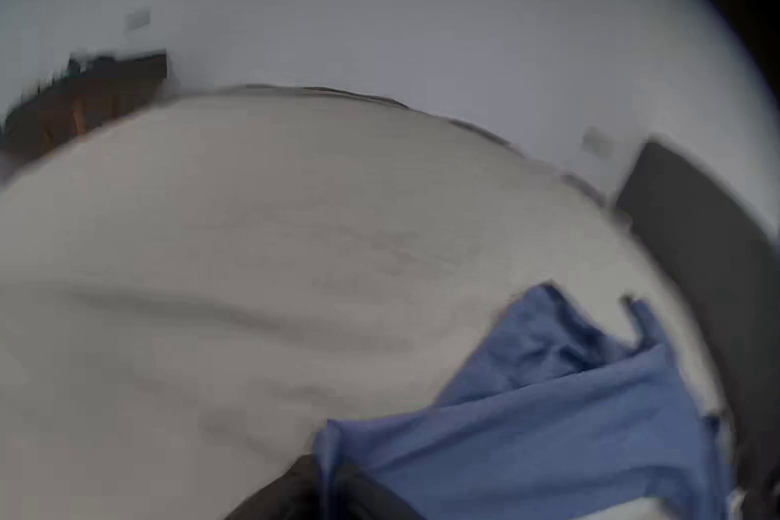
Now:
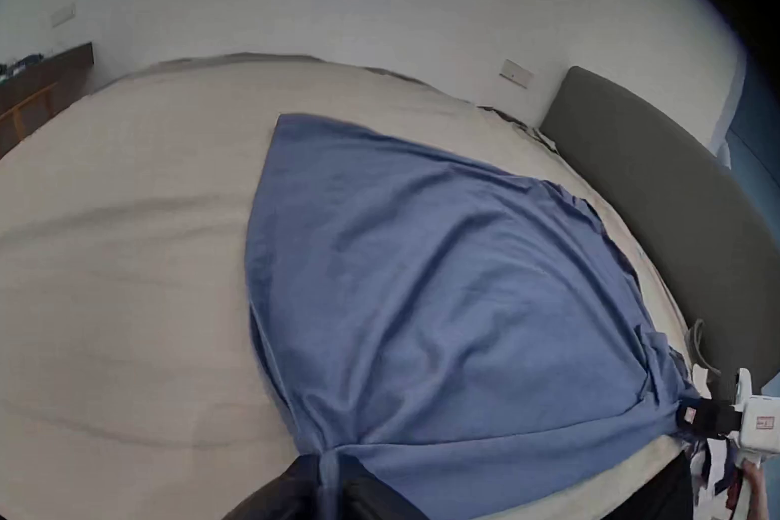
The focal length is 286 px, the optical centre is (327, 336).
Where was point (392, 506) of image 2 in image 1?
on the gripper
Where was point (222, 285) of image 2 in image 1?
out of view
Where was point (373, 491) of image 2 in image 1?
on the gripper
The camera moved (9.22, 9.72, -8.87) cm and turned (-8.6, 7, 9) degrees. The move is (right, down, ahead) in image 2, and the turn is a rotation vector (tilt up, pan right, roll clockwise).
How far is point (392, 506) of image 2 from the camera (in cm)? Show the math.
Match in image 1: it moves with the camera, so can't triangulate
Depth ~ 7.1 cm
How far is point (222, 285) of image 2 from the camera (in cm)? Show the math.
Match in image 1: out of view, so can't triangulate
Depth ~ 19.4 cm
